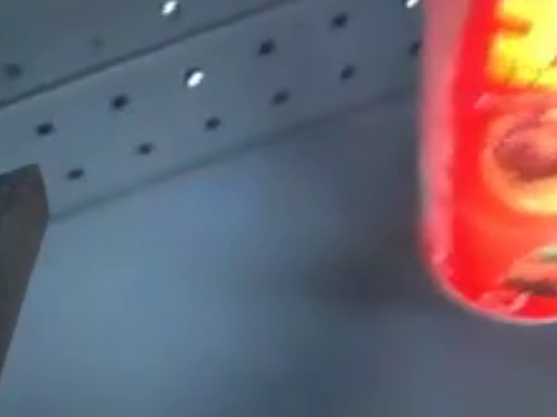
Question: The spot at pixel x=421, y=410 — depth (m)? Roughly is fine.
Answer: I'd say 0.23 metres.

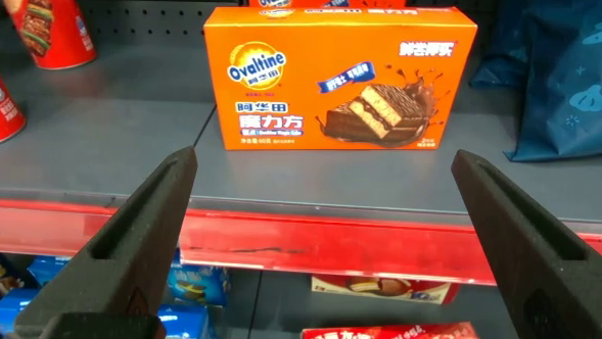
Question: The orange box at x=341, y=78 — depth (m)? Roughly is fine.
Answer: I'd say 0.25 metres.

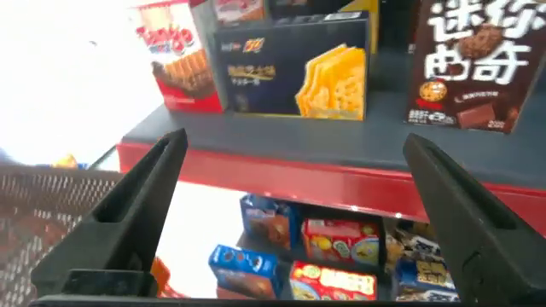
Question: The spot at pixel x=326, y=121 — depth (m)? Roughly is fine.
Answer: I'd say 0.32 metres.

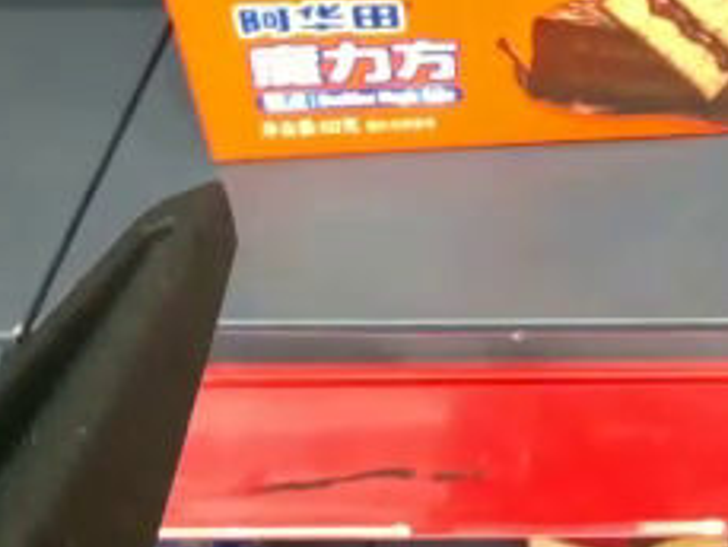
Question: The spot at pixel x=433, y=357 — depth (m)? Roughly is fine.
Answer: I'd say 0.23 metres.

